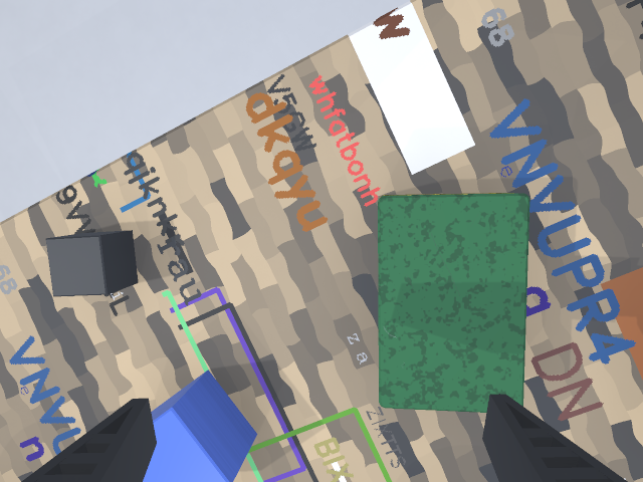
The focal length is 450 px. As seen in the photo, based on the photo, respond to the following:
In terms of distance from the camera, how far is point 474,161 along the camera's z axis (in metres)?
0.209

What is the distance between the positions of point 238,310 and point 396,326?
3.41 inches

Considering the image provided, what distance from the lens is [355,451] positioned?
9.15 inches

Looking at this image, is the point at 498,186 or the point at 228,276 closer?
the point at 498,186

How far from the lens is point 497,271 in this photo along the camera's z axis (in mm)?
180

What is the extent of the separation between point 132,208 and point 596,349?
23.9cm

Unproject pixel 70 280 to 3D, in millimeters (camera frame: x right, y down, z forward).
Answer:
(-119, 19, 212)

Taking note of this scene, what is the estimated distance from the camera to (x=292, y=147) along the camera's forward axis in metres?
0.219

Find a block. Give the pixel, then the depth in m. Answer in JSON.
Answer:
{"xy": [91, 263], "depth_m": 0.209}

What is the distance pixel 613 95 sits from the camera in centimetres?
19.8

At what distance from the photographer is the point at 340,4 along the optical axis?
90.2 centimetres

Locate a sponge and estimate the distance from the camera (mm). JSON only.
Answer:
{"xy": [451, 299], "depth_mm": 184}

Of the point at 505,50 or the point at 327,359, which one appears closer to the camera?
the point at 505,50

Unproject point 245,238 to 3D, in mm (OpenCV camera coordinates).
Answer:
(-39, -1, 228)

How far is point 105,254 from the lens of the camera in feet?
0.693

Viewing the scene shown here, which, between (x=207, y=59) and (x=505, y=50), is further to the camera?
(x=207, y=59)

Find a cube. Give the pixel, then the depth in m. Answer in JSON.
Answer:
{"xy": [199, 436], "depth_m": 0.199}

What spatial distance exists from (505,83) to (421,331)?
118 mm

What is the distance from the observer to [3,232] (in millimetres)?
246

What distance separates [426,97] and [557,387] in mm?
151
